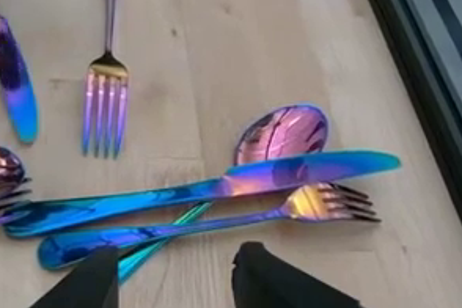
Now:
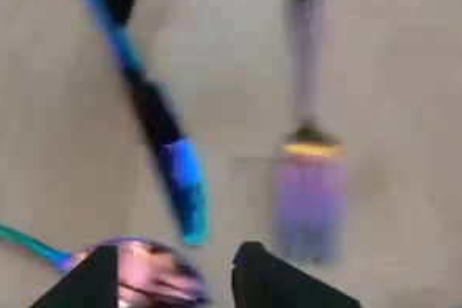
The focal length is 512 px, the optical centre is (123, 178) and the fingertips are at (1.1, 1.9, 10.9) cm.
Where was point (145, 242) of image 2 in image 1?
out of view
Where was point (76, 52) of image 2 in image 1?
out of view
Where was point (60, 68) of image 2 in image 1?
out of view
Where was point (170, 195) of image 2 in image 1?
[4, 107]
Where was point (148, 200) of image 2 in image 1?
out of view
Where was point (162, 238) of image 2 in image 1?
out of view
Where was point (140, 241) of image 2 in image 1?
out of view
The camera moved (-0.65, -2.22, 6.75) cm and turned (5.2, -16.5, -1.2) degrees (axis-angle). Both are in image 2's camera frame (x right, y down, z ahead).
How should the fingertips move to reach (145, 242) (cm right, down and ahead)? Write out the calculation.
Same point in image 1: out of view, so can't triangulate
Depth ~ 22.0 cm
Right of the camera = (x - centre x) * depth / focal length = (145 - 123) * 22.0 / 512 = 0.9 cm
Down from the camera = (y - centre y) * depth / focal length = (242 - 178) * 22.0 / 512 = 2.8 cm
Offset = (right, down, depth) - fingertips = (0.9, 2.8, 22.0) - (1.1, 1.9, 10.9) = (-0.2, 0.9, 11.1) cm
Between the fingers? no
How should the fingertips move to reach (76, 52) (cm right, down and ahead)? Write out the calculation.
Same point in image 1: out of view, so can't triangulate
Depth ~ 31.2 cm
Right of the camera = (x - centre x) * depth / focal length = (76 - 123) * 31.2 / 512 = -2.9 cm
Down from the camera = (y - centre y) * depth / focal length = (52 - 178) * 31.2 / 512 = -7.7 cm
Offset = (right, down, depth) - fingertips = (-2.9, -7.7, 31.2) - (1.1, 1.9, 10.9) = (-4.0, -9.6, 20.3) cm
Between the fingers? no
